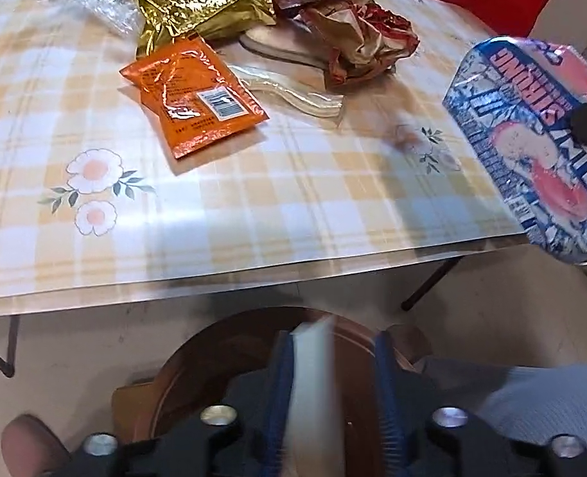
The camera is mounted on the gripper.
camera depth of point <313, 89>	32 cm
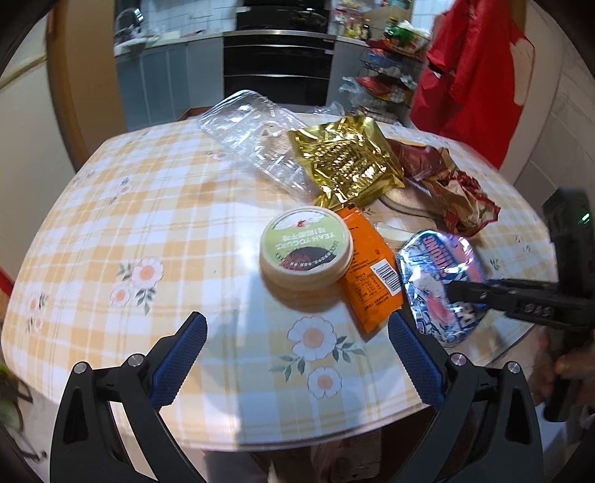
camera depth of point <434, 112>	68 cm
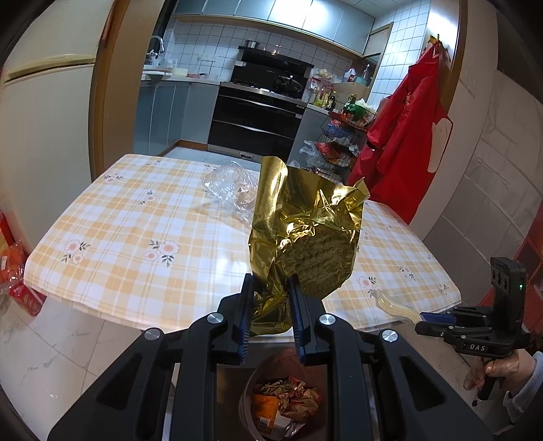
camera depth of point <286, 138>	208 cm
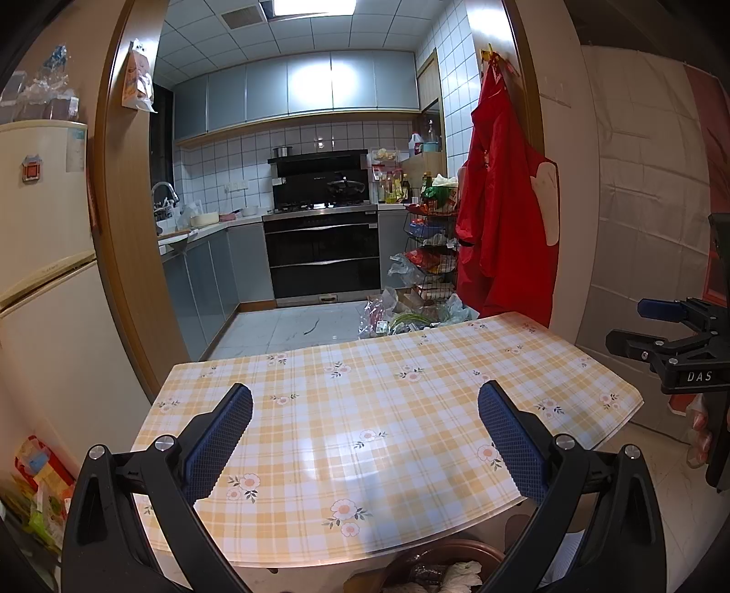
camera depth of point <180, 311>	128 cm
